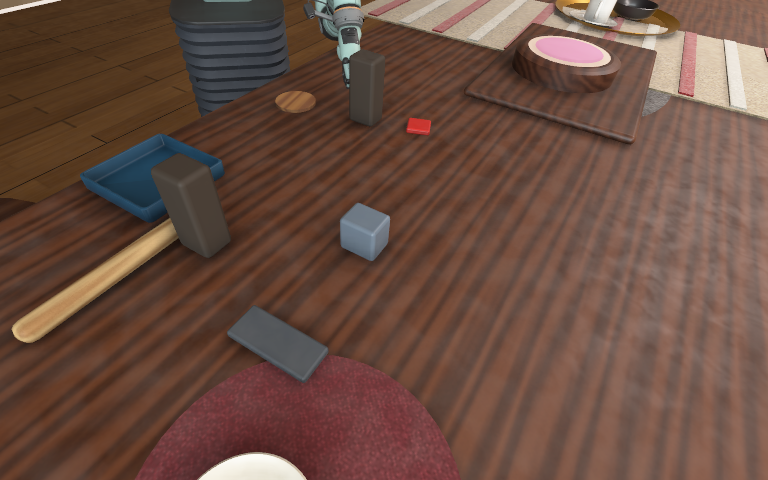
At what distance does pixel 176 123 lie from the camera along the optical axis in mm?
2272

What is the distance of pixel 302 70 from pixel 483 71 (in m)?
0.473

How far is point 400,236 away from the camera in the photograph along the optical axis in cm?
63.9

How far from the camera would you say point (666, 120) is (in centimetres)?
96.8

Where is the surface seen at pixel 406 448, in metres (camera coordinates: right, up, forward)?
(0.023, -0.216, 0.418)

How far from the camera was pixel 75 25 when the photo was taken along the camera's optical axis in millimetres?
3186

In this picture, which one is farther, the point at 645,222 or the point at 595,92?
the point at 595,92

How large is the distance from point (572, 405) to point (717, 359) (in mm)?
221

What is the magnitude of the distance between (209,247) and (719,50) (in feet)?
5.448

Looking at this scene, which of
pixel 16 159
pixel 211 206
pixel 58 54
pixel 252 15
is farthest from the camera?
pixel 58 54

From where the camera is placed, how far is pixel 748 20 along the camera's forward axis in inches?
63.25

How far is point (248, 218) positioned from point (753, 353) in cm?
73.5

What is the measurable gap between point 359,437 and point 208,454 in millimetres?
152

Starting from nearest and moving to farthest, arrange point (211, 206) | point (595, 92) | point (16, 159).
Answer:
point (211, 206) → point (595, 92) → point (16, 159)

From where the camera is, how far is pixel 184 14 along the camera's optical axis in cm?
111.1

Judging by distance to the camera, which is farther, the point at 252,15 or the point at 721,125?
the point at 252,15

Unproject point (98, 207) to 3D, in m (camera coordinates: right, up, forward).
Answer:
(-0.458, 0.052, 0.645)

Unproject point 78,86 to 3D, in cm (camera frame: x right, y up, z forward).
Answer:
(-190.1, 95.5, 250.3)

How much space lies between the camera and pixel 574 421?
0.450 metres

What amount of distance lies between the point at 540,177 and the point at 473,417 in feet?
1.634

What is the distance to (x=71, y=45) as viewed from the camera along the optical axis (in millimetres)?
2919

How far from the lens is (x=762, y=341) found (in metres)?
0.540

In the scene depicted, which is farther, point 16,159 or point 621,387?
point 16,159
